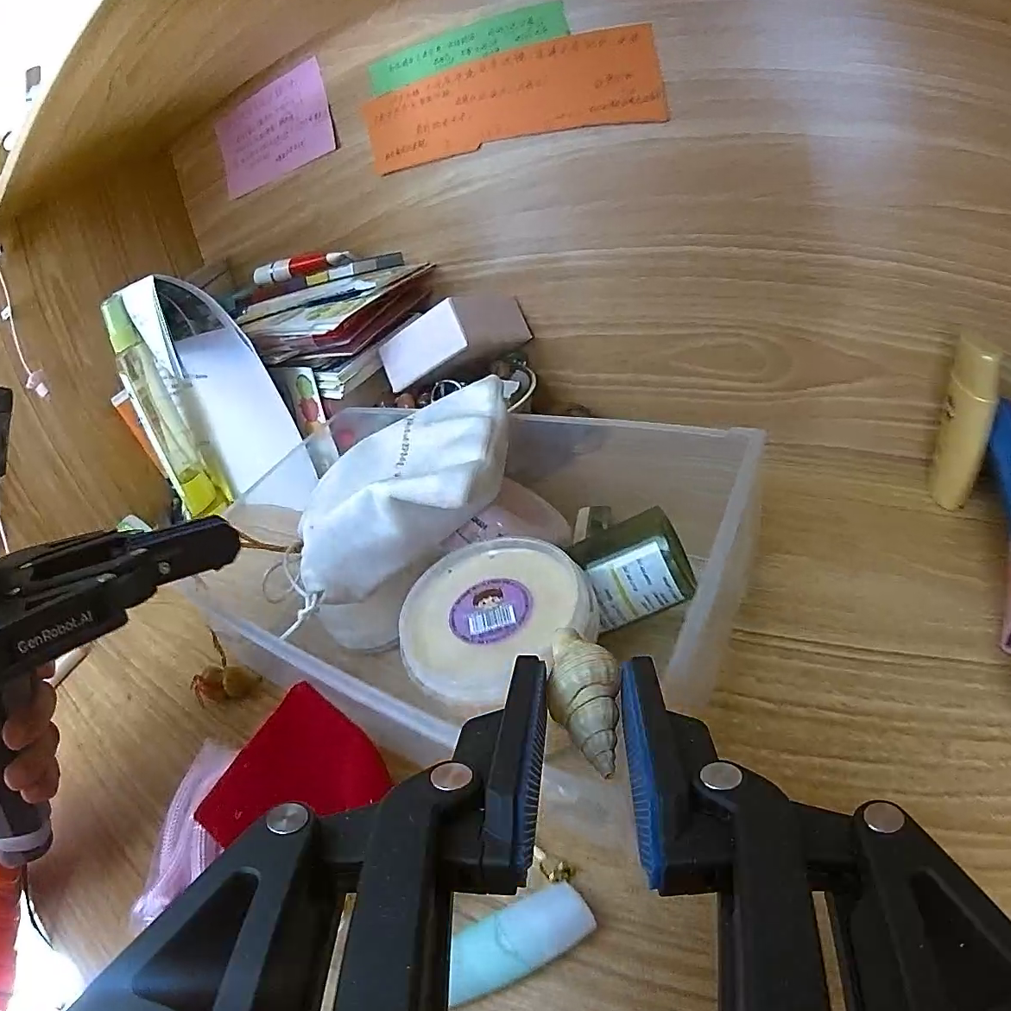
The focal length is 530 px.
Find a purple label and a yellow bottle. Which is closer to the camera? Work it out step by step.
Purple label: at (492, 610), depth ≈ 17.6 cm
Yellow bottle: at (972, 396), depth ≈ 21.2 cm
Depths: 17.6 < 21.2
Closer to the camera: purple label
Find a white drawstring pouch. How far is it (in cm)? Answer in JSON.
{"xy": [377, 517], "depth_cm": 18.6}
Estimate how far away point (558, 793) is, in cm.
11.7
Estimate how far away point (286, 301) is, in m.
0.311
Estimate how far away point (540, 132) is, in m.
0.248
